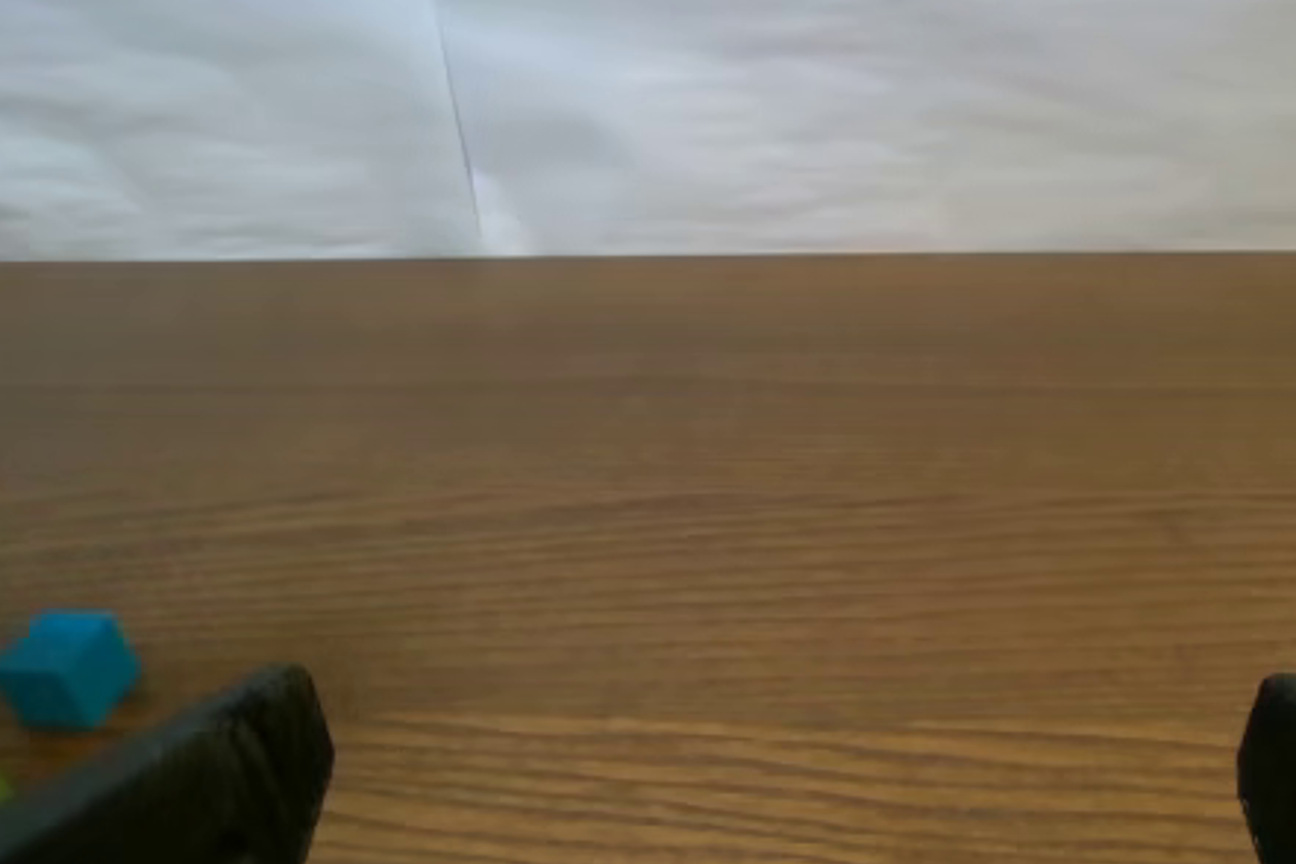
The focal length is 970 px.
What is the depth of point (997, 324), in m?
0.54
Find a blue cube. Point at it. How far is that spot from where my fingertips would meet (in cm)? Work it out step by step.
Where the fingertips would meet: at (780, 720), depth ~ 9.9 cm
Blue cube: at (66, 668), depth ~ 30.9 cm
Ahead = object depth - fingertip depth = 30.9 - 9.9 = 21.0 cm
Right of the fingertips ~ -23.1 cm
Down from the fingertips ~ 4.9 cm
Distance = sqrt(ahead**2 + right**2 + down**2) = sqrt(21.0**2 + (-23.1)**2 + 4.9**2) = 31.6 cm
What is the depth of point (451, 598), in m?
0.37
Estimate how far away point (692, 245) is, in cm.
63.9
